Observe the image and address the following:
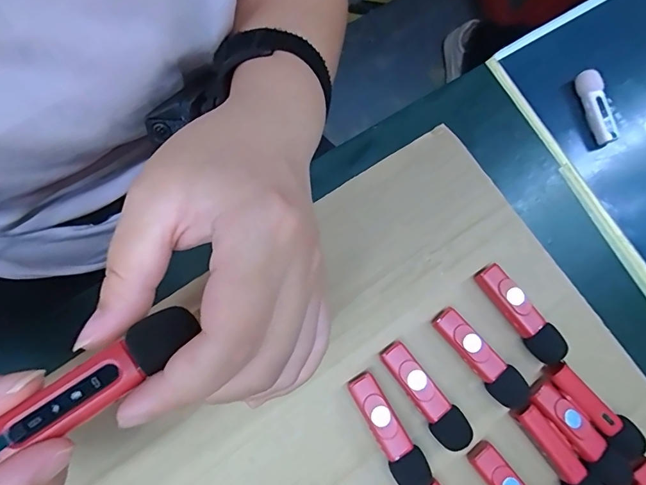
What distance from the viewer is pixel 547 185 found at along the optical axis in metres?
0.344

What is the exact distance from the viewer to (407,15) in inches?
46.63

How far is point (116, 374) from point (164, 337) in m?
0.017

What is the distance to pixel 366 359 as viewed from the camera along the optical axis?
0.809 ft

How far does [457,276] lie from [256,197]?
0.167 m

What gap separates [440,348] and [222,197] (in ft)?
0.556

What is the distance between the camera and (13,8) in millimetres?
181

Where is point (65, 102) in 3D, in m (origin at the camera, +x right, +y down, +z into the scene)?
(-0.132, -0.071, 0.221)

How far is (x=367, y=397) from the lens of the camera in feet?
0.755

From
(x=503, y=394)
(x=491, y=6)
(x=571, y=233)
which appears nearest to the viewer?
(x=503, y=394)

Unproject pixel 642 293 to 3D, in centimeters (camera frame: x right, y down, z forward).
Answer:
(25.4, 4.1, 32.2)

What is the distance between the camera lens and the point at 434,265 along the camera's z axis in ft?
0.858

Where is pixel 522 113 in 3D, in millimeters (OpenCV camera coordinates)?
(174, -112, 356)

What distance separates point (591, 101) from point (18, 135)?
404 millimetres

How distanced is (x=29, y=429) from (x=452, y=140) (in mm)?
265

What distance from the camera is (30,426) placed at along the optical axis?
12.9 cm

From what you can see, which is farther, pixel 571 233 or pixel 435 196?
pixel 571 233

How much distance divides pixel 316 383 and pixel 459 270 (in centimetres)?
11.1

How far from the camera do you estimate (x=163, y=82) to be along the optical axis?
0.799ft

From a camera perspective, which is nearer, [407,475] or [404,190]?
[407,475]

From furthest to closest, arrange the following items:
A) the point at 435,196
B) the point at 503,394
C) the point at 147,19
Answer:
the point at 435,196 → the point at 503,394 → the point at 147,19

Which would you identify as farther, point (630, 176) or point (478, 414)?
point (630, 176)

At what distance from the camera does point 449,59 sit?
3.656ft
